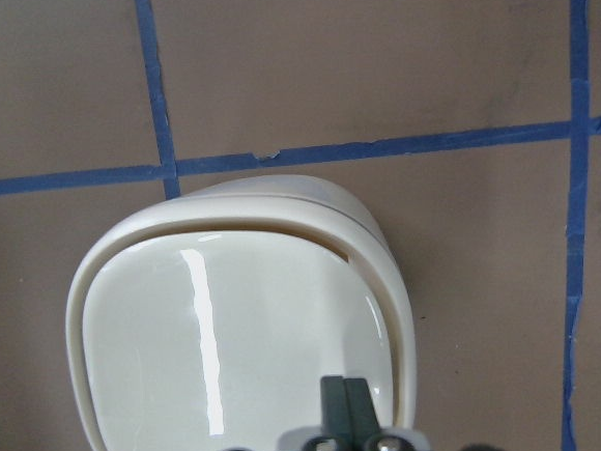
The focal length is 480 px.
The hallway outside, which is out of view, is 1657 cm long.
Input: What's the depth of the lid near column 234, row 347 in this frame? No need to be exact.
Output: 17 cm
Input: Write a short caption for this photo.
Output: A glossy white rounded object sits on a brown surface crossed by blue lines.
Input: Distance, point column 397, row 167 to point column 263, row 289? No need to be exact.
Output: 15 cm
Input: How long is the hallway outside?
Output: 1657 cm
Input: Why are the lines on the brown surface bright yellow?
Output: The lines on the brown surface are blue, not yellow.
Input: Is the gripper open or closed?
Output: It looks closed.
